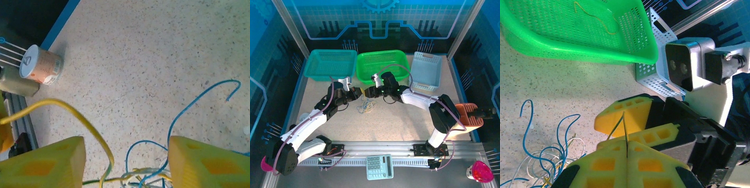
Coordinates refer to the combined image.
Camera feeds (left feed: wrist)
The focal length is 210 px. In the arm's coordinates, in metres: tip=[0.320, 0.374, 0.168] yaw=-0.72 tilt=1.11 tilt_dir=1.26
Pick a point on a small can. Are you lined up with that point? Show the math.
Small can: pixel (41, 65)
Going straight down, the gripper lands at: (226, 164)
Offset right in the image ≈ -0.299 m
Offset up in the image ≈ 0.199 m
Image right, in the arm's axes = (cos(yaw), sin(yaw)) = (cos(-0.72), sin(-0.72)) = (0.752, -0.659)
Image up, in the arm's axes = (-sin(yaw), cos(yaw)) = (0.659, 0.752)
Move = offset right × image right + offset up × image up = -0.299 × (0.752, -0.659) + 0.199 × (0.659, 0.752) = (-0.094, 0.347) m
New position = tip + move = (0.320, 0.374) + (-0.094, 0.347) = (0.226, 0.721) m
Distance to move = √((-0.094)² + 0.347²) = 0.360 m
Lined up (within 0.02 m)? 0.360 ≥ 0.02, so no
